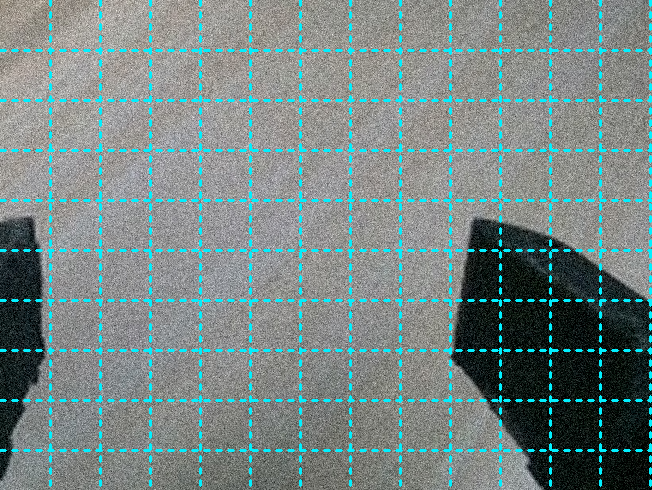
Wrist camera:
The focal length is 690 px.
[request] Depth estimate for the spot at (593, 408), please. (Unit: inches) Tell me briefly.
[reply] The camera is 3.2 in from the spot at (593, 408).
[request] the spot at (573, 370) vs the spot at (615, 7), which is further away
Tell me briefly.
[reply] The spot at (615, 7).
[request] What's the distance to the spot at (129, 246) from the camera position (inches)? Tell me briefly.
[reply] 6.7 in from the camera.
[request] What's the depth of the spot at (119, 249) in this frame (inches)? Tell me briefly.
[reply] Estimated at 6.7 in.
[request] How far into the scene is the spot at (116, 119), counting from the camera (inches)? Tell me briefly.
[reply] About 7.5 in.
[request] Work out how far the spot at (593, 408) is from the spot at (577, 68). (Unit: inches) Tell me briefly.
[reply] About 6.4 in apart.
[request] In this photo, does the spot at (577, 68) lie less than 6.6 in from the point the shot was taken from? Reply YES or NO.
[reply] NO
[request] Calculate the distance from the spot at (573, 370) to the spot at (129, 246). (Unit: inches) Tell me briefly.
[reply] The distance is about 4.6 in.
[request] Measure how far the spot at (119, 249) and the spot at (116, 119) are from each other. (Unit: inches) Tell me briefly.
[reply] I'd say 1.7 in.
